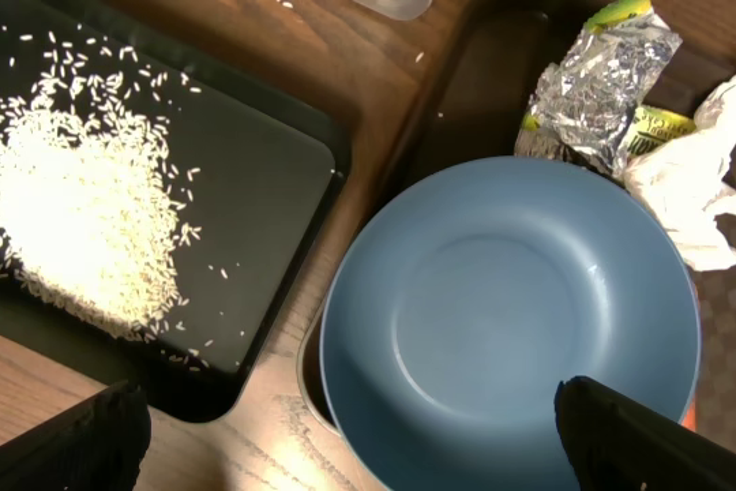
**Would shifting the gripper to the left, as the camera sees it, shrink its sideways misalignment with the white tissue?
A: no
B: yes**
A

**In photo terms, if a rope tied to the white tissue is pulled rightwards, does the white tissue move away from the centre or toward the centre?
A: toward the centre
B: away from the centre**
B

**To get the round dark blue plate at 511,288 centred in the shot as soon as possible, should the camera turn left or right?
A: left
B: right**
B

